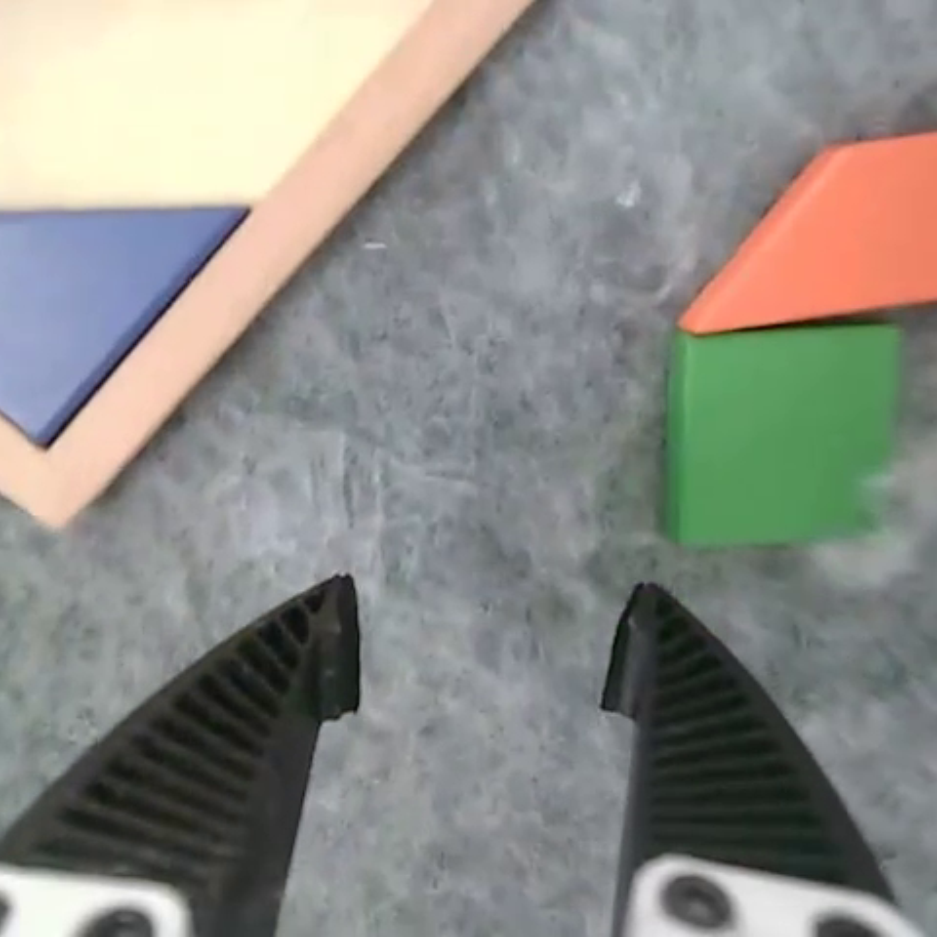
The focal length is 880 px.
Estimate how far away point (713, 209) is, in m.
0.140
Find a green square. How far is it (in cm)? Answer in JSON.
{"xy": [779, 428], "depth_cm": 14.2}
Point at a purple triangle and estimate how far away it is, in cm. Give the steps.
Location: (20, 293)
Opposite edges: (16, 213), (21, 430)
Size in the image = sqrt((21 - 16)**2 + (430 - 213)**2) = 217 px
Real size ~ 3.2 cm
Distance = focal length * real size / size in the image = 880 * 3.2 / 217 = 13.0 cm
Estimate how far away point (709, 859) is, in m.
0.081
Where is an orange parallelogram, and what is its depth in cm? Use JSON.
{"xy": [879, 227], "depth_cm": 13.4}
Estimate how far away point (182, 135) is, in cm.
13.2
